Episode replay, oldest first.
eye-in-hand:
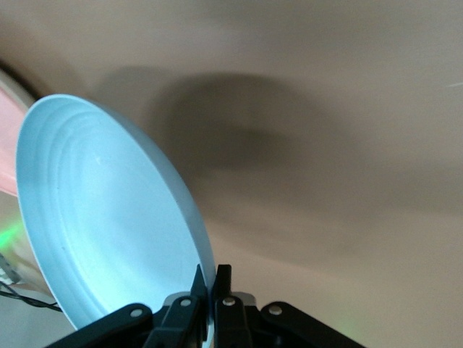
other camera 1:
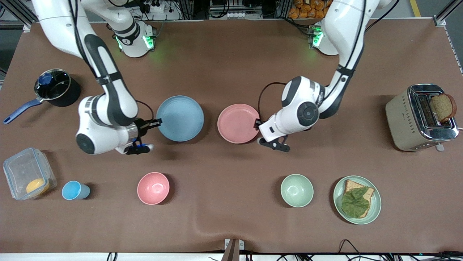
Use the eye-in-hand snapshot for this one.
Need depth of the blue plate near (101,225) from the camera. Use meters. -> 0.226 meters.
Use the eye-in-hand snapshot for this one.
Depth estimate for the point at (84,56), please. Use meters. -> 0.256 meters.
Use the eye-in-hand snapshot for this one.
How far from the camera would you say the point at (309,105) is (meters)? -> 0.205 meters.
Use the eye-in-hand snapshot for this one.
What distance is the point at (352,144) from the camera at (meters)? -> 0.210 meters.
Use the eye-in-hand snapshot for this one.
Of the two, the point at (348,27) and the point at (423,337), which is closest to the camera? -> The point at (348,27).
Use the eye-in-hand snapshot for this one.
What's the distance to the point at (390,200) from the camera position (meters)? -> 0.225 meters.
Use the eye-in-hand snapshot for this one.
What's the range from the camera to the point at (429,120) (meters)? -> 0.181 meters.
